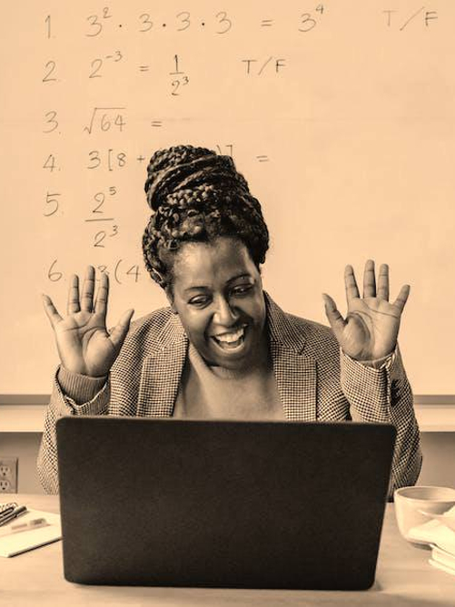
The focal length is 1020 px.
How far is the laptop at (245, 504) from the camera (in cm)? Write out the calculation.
Edge pixels: (58, 497), (387, 504)
True size: about 32.6 cm
Size in the image = sqrt((387 - 58)^2 + (504 - 497)^2) = 329 px
Distance from the camera = focal length * true size / size in the image = 1020 * 32.6 / 329 = 101.1 cm
